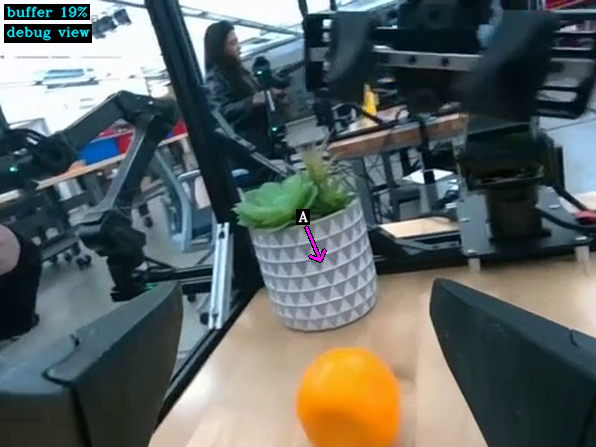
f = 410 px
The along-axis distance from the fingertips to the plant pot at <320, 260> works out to 11.4in.
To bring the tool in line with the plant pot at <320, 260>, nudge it right.
